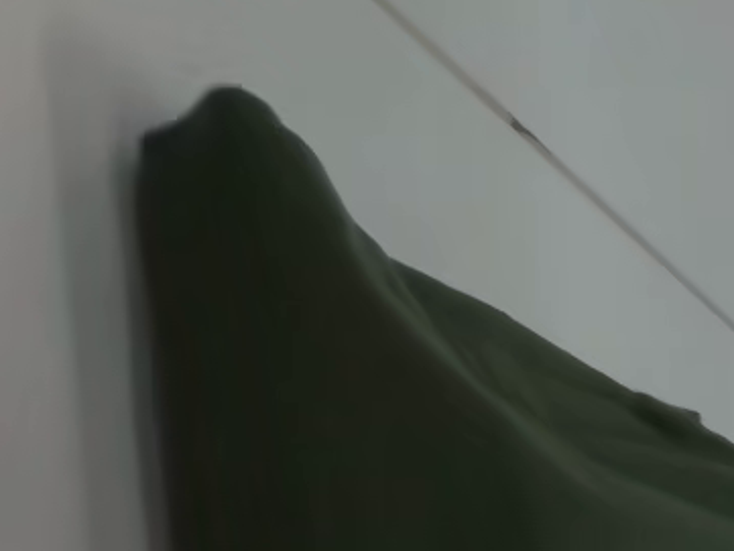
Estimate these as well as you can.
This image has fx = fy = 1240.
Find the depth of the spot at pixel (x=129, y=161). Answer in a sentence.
The spot at pixel (x=129, y=161) lies at roughly 8.9 inches from the camera.
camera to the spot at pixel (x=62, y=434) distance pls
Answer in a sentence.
Along the camera's viewing axis, the spot at pixel (x=62, y=434) is 7.4 inches out.
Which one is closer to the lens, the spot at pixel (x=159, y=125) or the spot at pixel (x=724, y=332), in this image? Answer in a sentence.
Depth-wise, of the spot at pixel (x=159, y=125) and the spot at pixel (x=724, y=332), the nearer is the spot at pixel (x=159, y=125).
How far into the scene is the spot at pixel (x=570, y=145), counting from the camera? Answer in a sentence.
In this image, the depth of the spot at pixel (x=570, y=145) is roughly 17.1 inches.
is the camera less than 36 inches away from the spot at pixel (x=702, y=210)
Yes
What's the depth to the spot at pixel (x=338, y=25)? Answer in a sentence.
From the look of it, the spot at pixel (x=338, y=25) is 12.5 inches from the camera.
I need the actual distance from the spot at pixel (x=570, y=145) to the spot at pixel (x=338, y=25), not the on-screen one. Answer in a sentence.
Taking depth into account, the spot at pixel (x=570, y=145) and the spot at pixel (x=338, y=25) are 5.6 inches apart.
